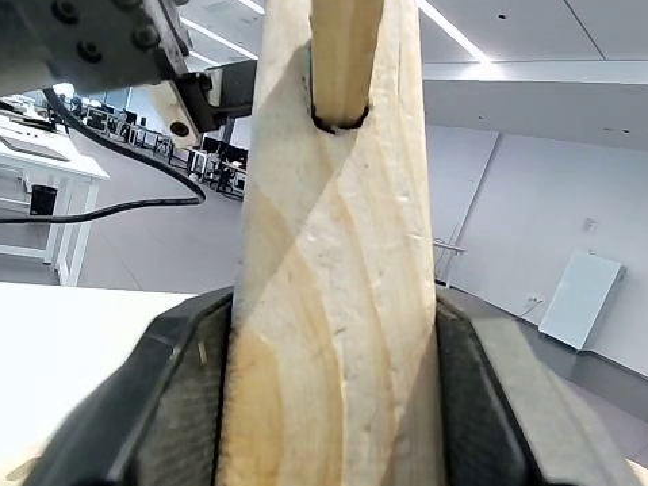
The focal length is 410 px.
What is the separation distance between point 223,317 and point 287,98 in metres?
0.05

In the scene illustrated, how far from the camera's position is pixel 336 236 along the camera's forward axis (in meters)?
0.08

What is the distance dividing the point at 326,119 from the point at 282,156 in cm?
1.2

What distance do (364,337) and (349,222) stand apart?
0.87 inches

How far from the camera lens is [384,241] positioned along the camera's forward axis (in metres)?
0.08

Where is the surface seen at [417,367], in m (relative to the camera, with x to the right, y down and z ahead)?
(0.017, 0.023, 0.074)

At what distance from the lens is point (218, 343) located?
74 mm

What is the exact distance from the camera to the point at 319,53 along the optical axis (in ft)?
0.23

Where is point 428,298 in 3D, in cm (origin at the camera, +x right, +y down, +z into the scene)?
(2.0, 1.1, 7.7)

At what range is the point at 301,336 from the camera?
7.4 centimetres

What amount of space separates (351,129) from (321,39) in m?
0.02

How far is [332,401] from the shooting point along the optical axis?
0.07m

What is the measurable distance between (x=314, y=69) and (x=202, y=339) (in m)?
0.05

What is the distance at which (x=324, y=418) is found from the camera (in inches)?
2.79

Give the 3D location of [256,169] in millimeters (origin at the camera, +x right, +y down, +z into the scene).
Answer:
(-13, -14, 82)

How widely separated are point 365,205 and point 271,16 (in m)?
0.05

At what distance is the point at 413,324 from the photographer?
2.98 inches

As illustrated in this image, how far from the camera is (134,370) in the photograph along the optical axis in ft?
0.20
